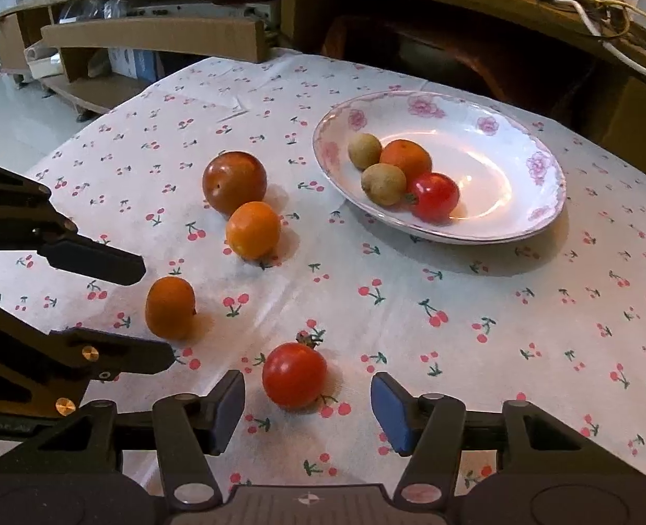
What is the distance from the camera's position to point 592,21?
266 mm

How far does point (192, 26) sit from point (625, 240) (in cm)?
55.9

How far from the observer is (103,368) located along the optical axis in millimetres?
127

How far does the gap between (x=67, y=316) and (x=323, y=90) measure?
1.055 ft

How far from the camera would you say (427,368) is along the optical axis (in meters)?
0.184

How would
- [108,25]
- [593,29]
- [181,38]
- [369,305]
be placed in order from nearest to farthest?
[369,305]
[593,29]
[181,38]
[108,25]

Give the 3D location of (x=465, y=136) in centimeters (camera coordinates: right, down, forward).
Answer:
(12.3, -10.9, 30.6)

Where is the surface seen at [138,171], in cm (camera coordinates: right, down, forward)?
(-15.3, -7.8, 29.2)

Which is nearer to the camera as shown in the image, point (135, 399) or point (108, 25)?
point (135, 399)

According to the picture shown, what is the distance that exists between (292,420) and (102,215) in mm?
207

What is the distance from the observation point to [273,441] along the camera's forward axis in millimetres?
160

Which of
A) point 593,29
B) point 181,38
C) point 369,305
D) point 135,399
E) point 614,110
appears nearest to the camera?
point 135,399

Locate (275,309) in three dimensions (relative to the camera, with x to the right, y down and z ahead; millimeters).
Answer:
(-26, 25, 208)

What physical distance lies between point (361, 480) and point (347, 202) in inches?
7.06

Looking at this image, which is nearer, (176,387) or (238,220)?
(176,387)

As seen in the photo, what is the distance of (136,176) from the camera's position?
287mm

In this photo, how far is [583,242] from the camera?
9.55 inches

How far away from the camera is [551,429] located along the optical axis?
69mm

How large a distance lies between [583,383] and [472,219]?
128 millimetres

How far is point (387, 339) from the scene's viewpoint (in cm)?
19.6

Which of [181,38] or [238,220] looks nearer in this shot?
[238,220]

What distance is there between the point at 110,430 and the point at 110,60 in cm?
101.5

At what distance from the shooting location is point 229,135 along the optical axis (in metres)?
0.324
